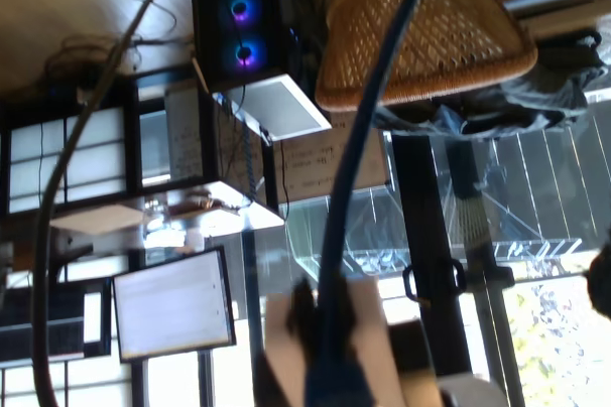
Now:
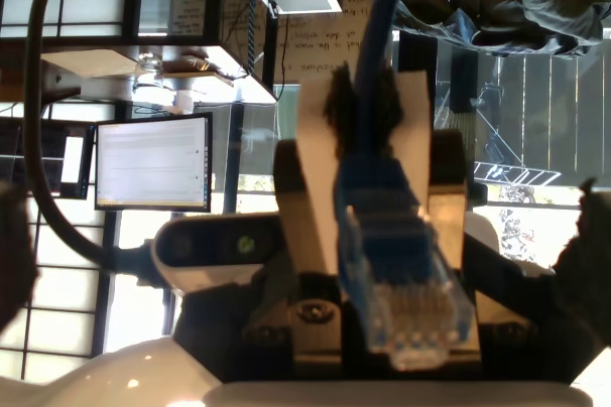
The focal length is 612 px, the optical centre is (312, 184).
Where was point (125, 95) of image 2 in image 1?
[137, 243]
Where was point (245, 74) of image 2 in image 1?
[249, 202]
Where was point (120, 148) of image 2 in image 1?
[138, 297]
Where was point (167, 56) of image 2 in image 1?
[172, 200]
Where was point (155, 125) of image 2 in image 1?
[170, 268]
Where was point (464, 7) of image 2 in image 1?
[446, 103]
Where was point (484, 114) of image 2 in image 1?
[491, 195]
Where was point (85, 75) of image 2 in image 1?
[95, 232]
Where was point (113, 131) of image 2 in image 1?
[129, 281]
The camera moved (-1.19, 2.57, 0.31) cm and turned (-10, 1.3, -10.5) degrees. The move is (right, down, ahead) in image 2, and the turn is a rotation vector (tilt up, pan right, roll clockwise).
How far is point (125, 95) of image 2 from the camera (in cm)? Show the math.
Same point in image 1: (137, 243)
Lens distortion: small
Corrected for the turn = (137, 243) rotated by (10, -1.3, 10.5) degrees = (123, 102)
Parallax in y = 102 − 95 = 7 px, too small to triangulate
Estimated depth ≈ 232.4 cm
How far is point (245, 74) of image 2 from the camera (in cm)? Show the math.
Same point in image 1: (249, 202)
Lens distortion: small
Corrected for the turn = (249, 202) rotated by (10, -1.3, 10.5) degrees = (242, 82)
Parallax in y = 82 − 74 = 8 px, too small to triangulate
Estimated depth ≈ 197.9 cm
